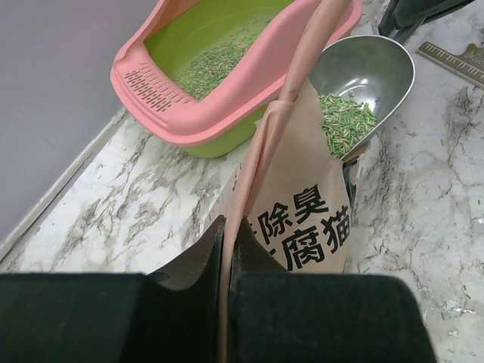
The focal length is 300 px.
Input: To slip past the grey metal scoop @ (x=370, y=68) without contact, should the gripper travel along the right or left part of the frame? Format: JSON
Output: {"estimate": "left"}
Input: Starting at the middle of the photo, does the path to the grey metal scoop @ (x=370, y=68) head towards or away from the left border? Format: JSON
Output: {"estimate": "away from"}
